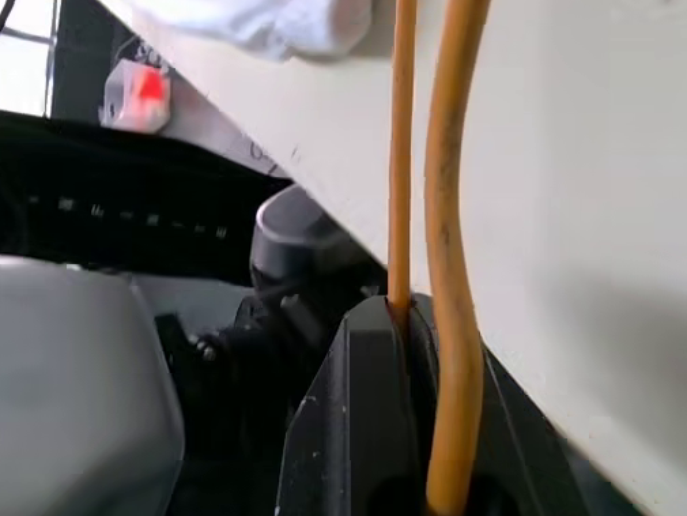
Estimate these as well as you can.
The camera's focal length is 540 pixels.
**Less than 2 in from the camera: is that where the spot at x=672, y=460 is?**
No.

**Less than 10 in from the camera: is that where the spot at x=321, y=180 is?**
Yes.

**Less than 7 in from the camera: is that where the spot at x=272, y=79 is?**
No.

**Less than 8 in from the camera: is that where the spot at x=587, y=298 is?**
Yes.

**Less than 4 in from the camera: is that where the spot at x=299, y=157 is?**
No.

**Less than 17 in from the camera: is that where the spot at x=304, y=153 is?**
Yes.

